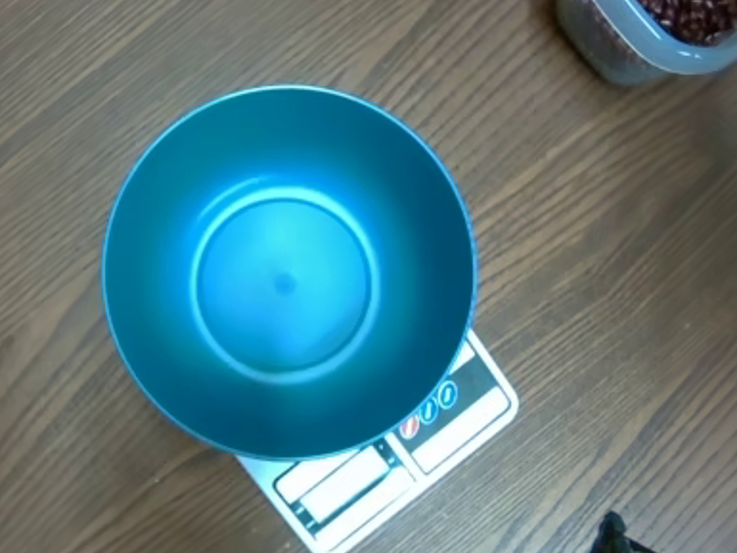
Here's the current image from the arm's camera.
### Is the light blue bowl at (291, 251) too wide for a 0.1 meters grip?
Yep

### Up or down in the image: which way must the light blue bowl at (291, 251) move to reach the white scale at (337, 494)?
Down

